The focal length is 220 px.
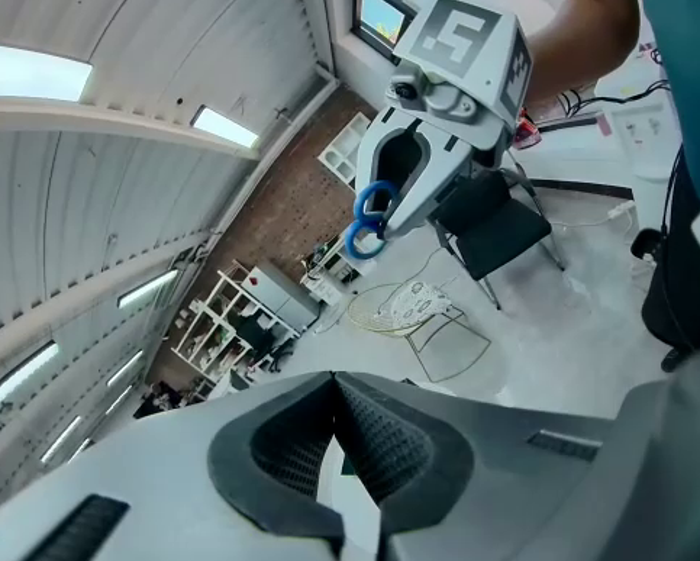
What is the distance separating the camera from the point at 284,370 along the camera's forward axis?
603.0 cm

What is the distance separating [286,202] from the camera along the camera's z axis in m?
6.45

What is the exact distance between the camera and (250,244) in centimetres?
691.7

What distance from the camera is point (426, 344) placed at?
2.90 meters

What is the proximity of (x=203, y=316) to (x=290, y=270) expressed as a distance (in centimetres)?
398.4

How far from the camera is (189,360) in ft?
25.26

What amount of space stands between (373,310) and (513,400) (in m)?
3.22

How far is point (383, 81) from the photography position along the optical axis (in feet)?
12.30

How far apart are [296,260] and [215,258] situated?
3076 mm

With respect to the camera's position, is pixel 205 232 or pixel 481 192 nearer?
pixel 481 192

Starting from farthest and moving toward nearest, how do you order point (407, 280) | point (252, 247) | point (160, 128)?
1. point (252, 247)
2. point (407, 280)
3. point (160, 128)

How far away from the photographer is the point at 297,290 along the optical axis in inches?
284.48

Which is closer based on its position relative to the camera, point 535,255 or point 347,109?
point 535,255

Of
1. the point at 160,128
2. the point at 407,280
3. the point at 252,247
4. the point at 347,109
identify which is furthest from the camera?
the point at 252,247

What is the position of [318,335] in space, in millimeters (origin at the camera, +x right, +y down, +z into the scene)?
(-884, 1562, 6050)

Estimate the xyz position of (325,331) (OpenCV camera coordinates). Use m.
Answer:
(-0.660, 1.391, 5.880)

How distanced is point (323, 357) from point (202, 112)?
5.11 metres

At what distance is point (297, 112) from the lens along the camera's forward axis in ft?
16.64

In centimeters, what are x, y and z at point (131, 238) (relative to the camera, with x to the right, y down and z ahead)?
(-473.5, -83.6, 338.3)

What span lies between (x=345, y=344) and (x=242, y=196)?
5.09m

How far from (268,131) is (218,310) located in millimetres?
6495

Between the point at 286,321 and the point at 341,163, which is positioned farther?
the point at 286,321

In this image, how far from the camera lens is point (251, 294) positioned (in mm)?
6541
